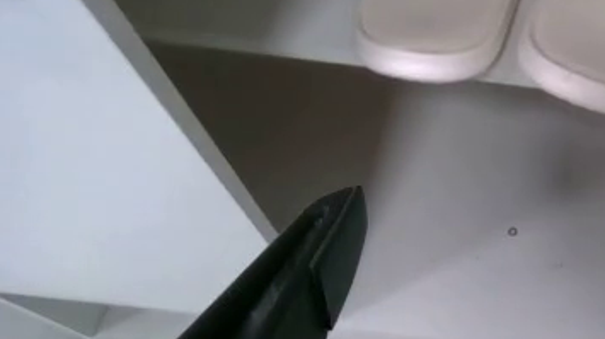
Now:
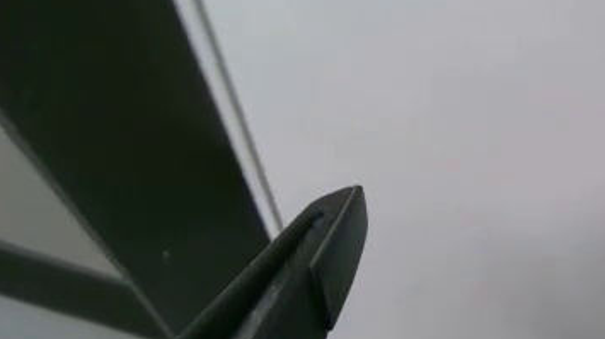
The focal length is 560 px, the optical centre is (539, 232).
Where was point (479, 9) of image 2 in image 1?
out of view
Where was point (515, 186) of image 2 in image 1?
out of view
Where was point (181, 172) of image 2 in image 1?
out of view
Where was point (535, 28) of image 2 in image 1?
out of view
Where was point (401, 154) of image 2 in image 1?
out of view
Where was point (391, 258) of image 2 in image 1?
out of view
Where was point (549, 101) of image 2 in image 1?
out of view
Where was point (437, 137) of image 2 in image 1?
out of view
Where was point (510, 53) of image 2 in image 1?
out of view
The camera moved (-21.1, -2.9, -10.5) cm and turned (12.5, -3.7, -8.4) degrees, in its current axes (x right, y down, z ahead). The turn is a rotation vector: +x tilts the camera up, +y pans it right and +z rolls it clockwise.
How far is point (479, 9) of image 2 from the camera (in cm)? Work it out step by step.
Match in image 1: out of view, so can't triangulate
Depth by eye ≈ 24.0 cm
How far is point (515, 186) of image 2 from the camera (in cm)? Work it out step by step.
Match in image 1: out of view, so can't triangulate
Depth by eye ≈ 30.7 cm
